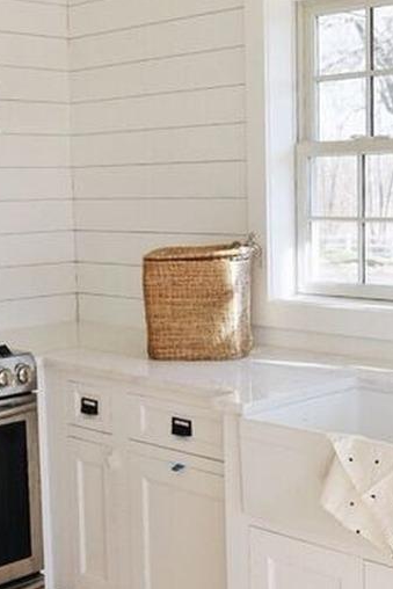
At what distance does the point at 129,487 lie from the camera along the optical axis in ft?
10.8

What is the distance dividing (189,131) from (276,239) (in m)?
0.55

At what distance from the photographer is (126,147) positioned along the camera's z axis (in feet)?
13.4

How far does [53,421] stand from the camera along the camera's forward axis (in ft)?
11.7

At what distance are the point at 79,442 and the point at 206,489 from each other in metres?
0.62

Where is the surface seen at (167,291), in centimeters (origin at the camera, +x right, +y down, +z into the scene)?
(-9, -1, 337)

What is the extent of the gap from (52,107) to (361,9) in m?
1.38

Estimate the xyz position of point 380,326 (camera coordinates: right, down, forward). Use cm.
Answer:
(58, 10, 333)

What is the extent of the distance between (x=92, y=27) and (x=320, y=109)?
1.08 meters

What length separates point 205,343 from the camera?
3372mm

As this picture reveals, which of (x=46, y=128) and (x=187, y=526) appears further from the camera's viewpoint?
(x=46, y=128)

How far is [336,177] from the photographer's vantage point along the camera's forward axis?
3601mm

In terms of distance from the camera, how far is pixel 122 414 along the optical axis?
10.8ft

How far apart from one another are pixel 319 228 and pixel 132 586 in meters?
1.34

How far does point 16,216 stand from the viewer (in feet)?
13.7

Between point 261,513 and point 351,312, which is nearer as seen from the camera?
point 261,513

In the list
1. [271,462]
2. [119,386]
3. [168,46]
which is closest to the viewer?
[271,462]

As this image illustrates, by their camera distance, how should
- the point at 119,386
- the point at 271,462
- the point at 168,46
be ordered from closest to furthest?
the point at 271,462
the point at 119,386
the point at 168,46

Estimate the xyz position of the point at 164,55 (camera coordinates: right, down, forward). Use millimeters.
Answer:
(-118, -877, 3915)

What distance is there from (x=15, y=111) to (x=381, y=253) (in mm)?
1575

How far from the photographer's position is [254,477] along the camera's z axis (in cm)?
279

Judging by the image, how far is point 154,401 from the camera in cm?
317

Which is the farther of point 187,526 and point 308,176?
point 308,176
